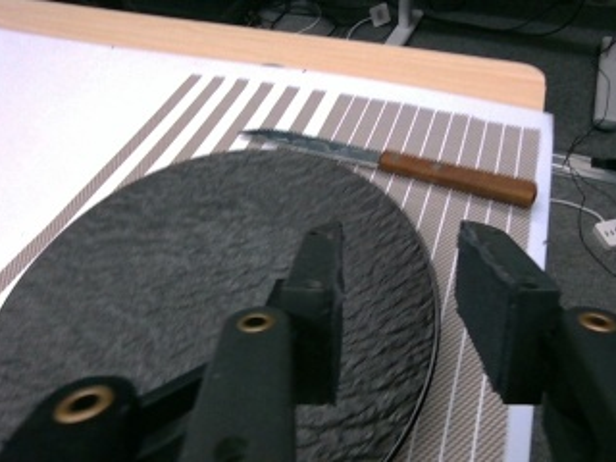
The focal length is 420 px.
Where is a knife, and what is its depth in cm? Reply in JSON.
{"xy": [489, 185], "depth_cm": 25.4}
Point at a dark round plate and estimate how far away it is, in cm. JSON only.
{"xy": [174, 255], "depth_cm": 23.2}
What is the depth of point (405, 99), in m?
0.325
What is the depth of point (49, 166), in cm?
29.8
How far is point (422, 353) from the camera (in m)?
0.179
